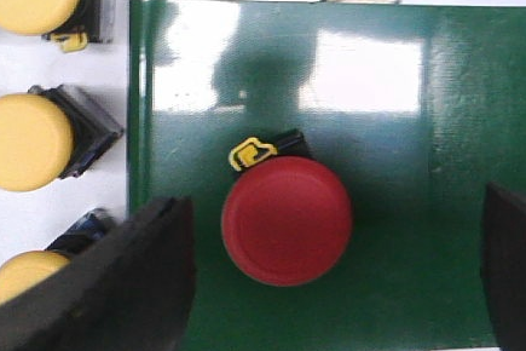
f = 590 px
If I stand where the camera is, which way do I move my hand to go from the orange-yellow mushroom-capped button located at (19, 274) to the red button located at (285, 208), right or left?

right

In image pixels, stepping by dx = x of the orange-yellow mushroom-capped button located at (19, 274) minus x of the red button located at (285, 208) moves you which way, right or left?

left

